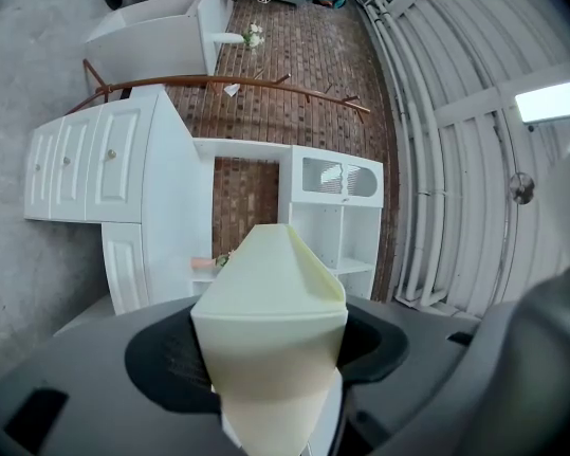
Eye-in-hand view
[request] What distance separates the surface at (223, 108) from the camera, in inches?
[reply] 36.1 inches
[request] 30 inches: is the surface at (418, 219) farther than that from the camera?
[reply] yes
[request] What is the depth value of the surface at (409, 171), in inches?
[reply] 50.4 inches
